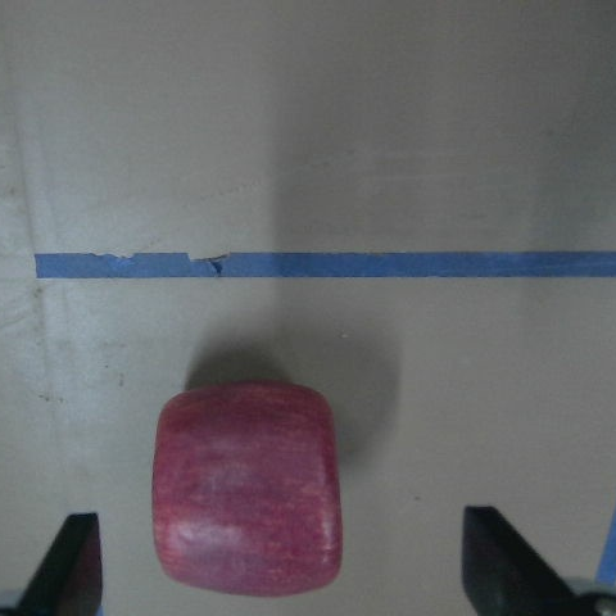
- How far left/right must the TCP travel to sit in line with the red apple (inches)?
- Left by 0.3 inches.
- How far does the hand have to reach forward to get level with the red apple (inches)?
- ~1.3 inches.
